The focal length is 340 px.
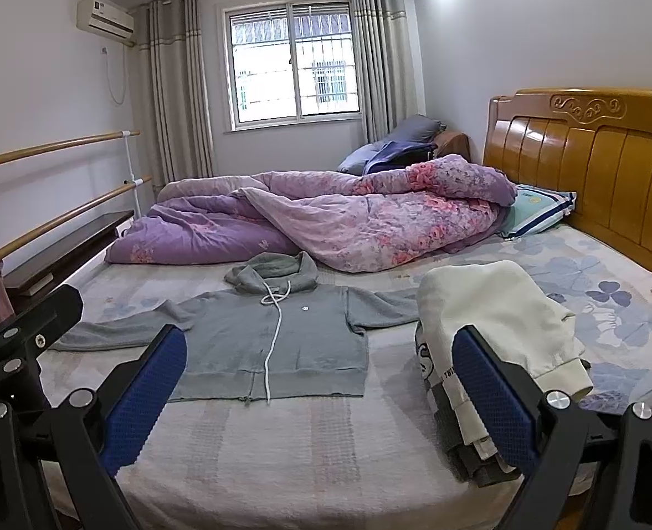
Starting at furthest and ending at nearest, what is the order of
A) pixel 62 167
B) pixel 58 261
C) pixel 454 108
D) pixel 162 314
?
pixel 454 108, pixel 62 167, pixel 58 261, pixel 162 314

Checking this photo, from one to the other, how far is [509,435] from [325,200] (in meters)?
1.223

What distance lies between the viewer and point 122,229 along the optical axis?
2380 mm

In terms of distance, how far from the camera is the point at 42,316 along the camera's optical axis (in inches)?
3.93

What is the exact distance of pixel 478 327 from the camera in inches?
19.63

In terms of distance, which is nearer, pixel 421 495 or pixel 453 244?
pixel 421 495

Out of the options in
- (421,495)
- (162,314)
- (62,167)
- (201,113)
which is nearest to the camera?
(421,495)

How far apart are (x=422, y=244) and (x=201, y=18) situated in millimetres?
3386

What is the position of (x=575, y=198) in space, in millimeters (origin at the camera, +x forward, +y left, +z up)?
(1112, -1032, 248)

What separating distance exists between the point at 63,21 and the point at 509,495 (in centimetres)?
348.8

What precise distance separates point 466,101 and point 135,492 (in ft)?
9.351

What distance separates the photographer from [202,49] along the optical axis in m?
2.853

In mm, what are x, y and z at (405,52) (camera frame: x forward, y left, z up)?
(2883, -822, 2108)

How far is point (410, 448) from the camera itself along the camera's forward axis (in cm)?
46.6

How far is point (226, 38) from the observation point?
2.866 meters

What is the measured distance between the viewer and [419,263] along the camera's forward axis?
1.088 m

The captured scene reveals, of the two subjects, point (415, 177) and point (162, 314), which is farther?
point (415, 177)

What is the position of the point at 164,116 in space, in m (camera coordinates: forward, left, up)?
(3.011, 1.672, 1.512)

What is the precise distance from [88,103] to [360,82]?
8.578 feet

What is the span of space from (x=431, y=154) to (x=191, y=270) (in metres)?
1.988

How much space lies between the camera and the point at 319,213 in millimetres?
1190

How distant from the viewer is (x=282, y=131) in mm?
3292

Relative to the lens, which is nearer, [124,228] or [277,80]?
[124,228]
